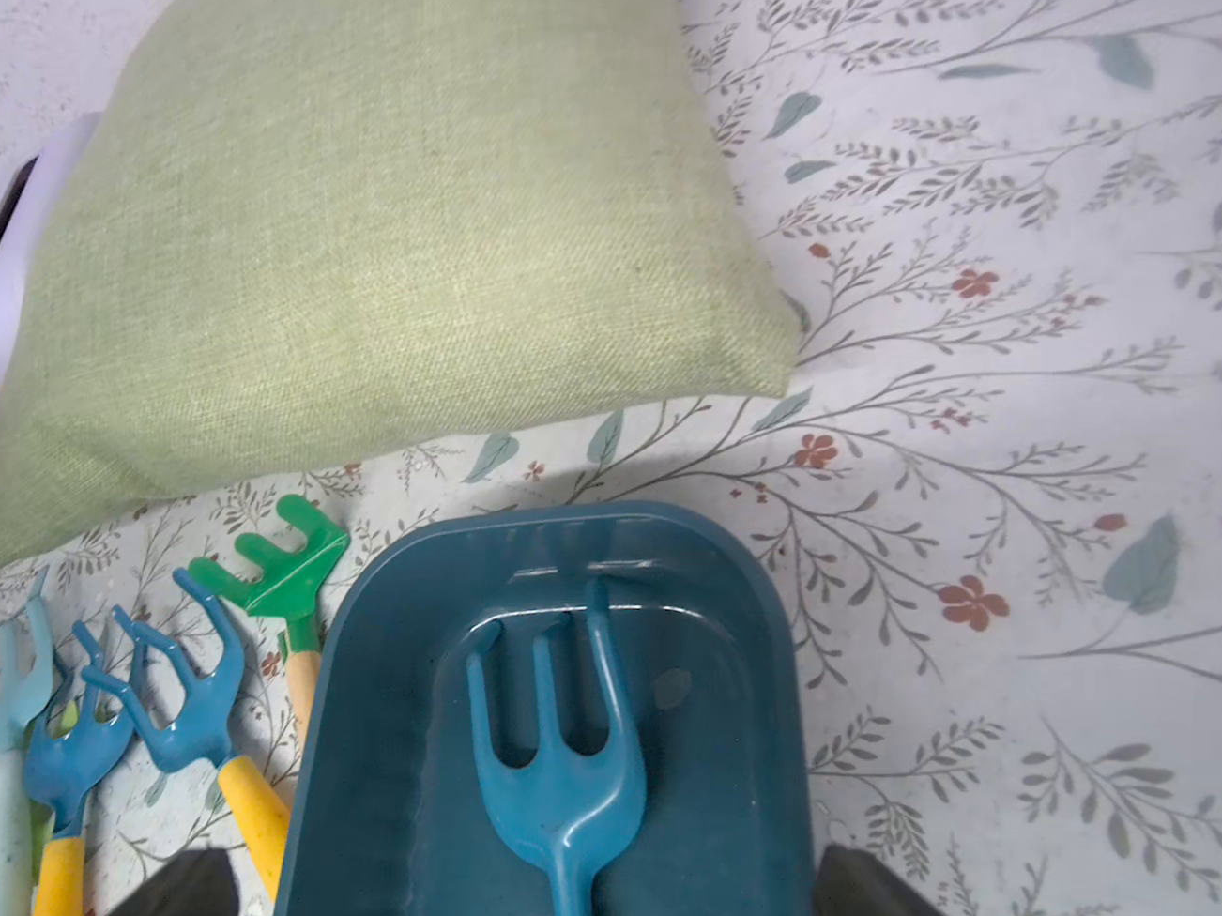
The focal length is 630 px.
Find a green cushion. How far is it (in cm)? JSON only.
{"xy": [395, 227], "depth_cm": 23.2}
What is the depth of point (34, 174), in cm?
43.9
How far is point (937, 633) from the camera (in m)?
0.22
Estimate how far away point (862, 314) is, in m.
0.27
